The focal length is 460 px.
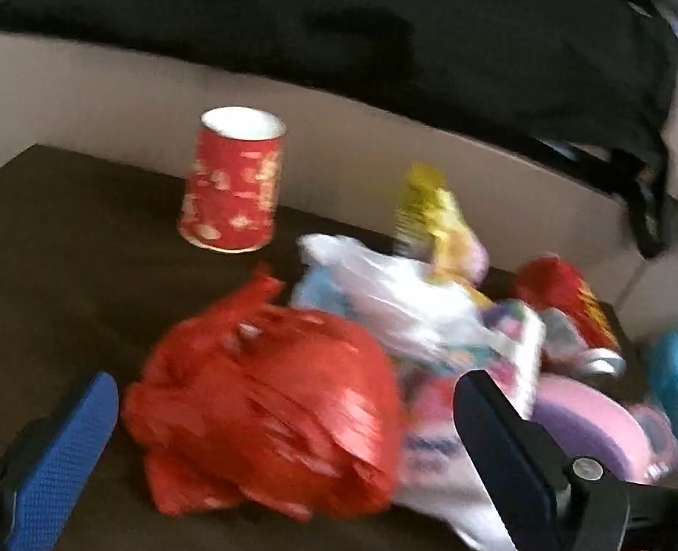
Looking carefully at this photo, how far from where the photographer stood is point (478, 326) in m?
0.215

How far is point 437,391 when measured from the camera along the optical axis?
191 millimetres

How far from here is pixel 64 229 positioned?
0.265m

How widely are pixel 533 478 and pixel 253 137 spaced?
0.794 feet

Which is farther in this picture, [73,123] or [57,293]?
[73,123]

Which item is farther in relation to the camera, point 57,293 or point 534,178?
point 534,178

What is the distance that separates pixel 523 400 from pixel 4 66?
0.480 meters

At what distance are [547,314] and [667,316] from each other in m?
0.278

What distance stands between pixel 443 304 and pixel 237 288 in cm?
13.0

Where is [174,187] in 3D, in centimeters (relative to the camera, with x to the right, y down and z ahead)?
(-13.1, -7.0, 34.3)

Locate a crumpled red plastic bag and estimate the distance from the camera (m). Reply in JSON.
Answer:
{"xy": [268, 411], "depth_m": 0.141}

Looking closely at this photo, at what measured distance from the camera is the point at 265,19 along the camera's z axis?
269mm

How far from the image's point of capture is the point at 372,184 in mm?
362

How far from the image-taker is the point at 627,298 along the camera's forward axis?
1.336 ft

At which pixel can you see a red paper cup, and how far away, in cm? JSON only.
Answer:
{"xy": [235, 182], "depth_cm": 27.3}

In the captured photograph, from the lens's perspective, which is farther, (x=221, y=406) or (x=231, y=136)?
(x=231, y=136)

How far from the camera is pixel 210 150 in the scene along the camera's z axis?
0.263 meters

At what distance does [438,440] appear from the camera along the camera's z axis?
176 millimetres

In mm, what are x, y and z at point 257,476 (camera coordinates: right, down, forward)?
(-26, 70, 144)
